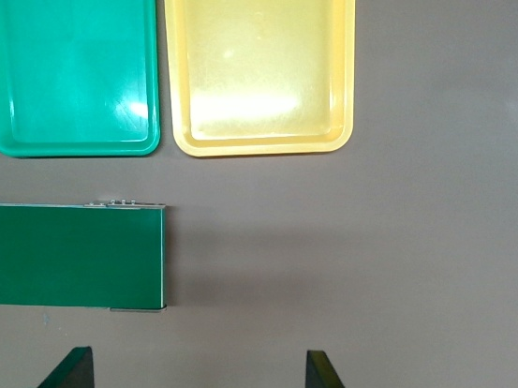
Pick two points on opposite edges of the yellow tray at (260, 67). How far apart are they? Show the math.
Actual size ≈ 26.7 cm
Edge pixels: (170, 78), (353, 78)
Size in pixels = 353 - 170 = 183 px
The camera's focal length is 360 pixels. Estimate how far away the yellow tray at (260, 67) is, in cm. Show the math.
Depth = focal length × actual size / size in pixels = 360 × 26.7 / 183 = 52.5 cm
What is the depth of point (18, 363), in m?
0.624
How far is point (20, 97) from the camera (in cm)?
55.0
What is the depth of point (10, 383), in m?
0.631
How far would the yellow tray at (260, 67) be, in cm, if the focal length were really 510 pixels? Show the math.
Depth = focal length × actual size / size in pixels = 510 × 26.7 / 183 = 74.4 cm
